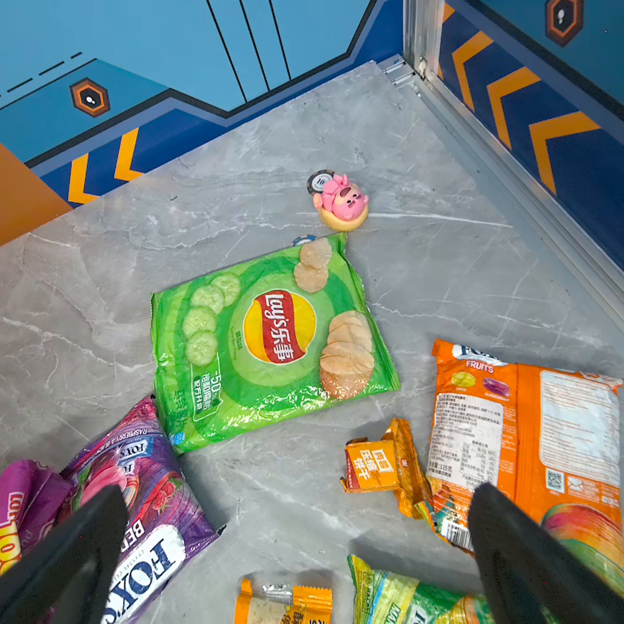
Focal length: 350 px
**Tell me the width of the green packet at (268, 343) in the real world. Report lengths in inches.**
9.1 in

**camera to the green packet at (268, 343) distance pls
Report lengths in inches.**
13.7 in

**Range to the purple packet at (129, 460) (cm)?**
31.7 cm

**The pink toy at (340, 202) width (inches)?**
1.9 in

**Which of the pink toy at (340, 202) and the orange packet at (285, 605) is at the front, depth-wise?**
The orange packet

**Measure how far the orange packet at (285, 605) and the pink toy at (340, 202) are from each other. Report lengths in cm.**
34.0 cm

